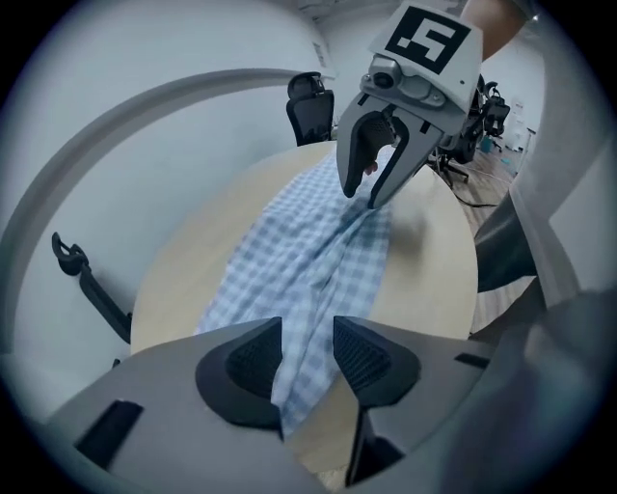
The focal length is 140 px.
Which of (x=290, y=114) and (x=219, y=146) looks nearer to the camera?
(x=290, y=114)

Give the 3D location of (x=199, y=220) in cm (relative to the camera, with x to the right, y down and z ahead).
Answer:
(-39.9, -9.4, 45.0)

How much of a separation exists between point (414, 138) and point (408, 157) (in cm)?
1.9

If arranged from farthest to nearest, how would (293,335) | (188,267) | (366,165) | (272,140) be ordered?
(272,140) > (188,267) > (366,165) > (293,335)

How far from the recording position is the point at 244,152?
1105 mm

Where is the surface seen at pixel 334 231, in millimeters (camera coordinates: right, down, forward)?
(34, -22, 204)

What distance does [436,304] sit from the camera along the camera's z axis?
11.1 centimetres

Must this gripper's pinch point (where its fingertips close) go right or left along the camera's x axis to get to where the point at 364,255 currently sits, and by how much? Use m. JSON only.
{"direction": "right", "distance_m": 0.059}

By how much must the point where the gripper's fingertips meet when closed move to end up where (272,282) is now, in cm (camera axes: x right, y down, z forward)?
(-5.6, -0.7, 7.2)

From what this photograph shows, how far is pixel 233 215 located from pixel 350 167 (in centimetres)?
32.4

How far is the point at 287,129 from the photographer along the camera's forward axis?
150.7 centimetres

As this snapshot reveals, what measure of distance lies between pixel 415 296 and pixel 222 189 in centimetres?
76.0

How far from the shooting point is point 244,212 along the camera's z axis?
34.3 centimetres

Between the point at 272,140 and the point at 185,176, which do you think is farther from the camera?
the point at 272,140

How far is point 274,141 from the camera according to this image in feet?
4.502

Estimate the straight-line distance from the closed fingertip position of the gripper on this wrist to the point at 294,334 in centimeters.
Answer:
4.9

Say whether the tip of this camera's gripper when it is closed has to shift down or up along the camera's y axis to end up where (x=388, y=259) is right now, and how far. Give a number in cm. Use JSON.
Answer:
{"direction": "up", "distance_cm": 3.9}

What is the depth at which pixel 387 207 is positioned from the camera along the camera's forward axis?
0.209m

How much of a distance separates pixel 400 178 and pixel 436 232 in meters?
0.108

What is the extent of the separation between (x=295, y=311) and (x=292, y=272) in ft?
0.163

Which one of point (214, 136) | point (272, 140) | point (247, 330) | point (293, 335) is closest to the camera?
point (247, 330)

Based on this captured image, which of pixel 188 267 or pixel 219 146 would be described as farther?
pixel 219 146

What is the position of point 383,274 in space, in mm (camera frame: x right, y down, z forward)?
(81, 31, 150)

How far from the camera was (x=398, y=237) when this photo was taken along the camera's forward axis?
17.4cm

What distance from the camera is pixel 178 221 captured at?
763 mm

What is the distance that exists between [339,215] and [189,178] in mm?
1105

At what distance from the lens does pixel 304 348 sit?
12.4cm
